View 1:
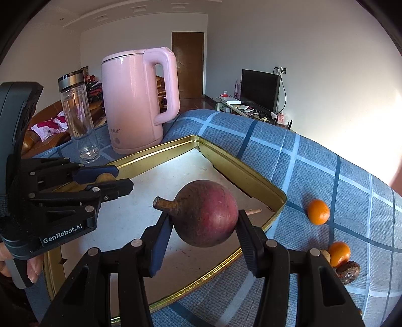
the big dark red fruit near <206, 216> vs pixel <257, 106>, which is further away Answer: pixel <257, 106>
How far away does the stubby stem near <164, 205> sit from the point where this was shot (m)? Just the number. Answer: 0.09
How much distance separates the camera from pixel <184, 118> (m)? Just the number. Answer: 0.37
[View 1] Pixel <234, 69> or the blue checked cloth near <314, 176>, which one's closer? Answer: blue checked cloth near <314, 176>
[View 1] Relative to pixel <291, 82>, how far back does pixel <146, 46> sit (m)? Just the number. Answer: 1.54
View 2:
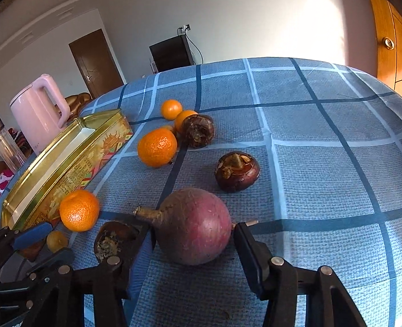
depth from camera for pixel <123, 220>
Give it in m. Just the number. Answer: 0.15
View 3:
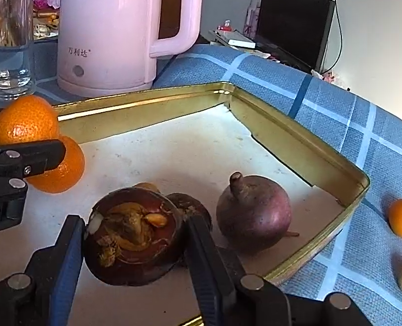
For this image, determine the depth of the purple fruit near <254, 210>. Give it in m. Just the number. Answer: 0.18
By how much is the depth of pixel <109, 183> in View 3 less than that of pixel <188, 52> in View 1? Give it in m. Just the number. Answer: 2.93
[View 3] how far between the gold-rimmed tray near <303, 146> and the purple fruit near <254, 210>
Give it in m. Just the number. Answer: 0.13
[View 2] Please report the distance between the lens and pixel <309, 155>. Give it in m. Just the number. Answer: 0.16
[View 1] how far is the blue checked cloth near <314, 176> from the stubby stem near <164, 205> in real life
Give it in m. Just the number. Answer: 0.27
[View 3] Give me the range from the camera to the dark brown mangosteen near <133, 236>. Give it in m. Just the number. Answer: 0.10
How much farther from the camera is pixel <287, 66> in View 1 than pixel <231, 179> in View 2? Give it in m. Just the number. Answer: 1.04
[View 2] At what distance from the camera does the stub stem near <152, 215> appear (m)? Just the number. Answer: 0.09
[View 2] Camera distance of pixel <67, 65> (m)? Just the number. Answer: 2.71
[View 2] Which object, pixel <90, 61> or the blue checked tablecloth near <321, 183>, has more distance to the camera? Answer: pixel <90, 61>
